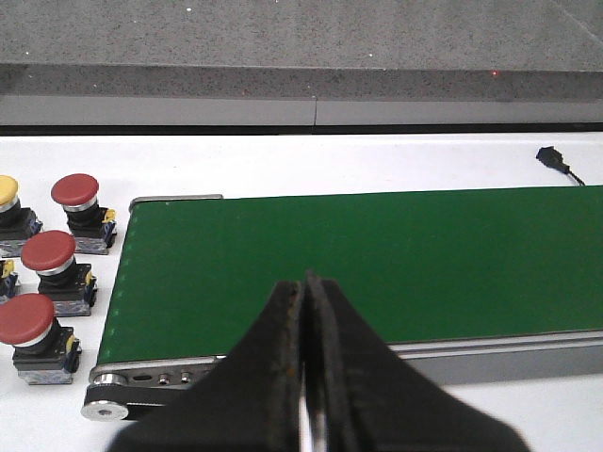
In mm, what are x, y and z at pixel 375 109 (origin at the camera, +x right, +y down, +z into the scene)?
(93, -121, 587)

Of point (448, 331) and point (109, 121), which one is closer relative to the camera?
point (448, 331)

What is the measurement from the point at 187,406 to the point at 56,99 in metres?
0.571

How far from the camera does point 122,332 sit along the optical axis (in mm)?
313

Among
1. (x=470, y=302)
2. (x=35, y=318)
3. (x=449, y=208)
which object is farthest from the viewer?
(x=449, y=208)

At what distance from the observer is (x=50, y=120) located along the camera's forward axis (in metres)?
0.567

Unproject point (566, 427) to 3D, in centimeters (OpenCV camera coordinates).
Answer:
(19.7, 16.6, 34.7)

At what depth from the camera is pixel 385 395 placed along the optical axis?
6.7 cm

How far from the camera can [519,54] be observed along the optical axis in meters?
0.577

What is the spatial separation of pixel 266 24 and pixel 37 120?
1.004 ft

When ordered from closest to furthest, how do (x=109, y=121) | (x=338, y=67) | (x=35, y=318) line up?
(x=35, y=318) → (x=338, y=67) → (x=109, y=121)

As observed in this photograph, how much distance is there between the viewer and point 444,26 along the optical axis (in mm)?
625

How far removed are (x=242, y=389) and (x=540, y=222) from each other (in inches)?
15.89

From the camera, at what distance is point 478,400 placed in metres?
0.359

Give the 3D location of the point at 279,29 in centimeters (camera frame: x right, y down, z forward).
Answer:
(-2.9, -22.4, 59.3)

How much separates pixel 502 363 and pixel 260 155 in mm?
345

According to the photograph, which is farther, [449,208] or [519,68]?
[519,68]

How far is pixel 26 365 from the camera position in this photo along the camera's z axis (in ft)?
1.087

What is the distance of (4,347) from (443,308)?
34.6cm

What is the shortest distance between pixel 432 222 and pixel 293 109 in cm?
25.4

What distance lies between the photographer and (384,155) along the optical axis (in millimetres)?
576

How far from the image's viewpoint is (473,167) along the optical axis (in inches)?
22.33

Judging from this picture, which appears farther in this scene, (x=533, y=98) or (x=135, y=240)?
(x=533, y=98)
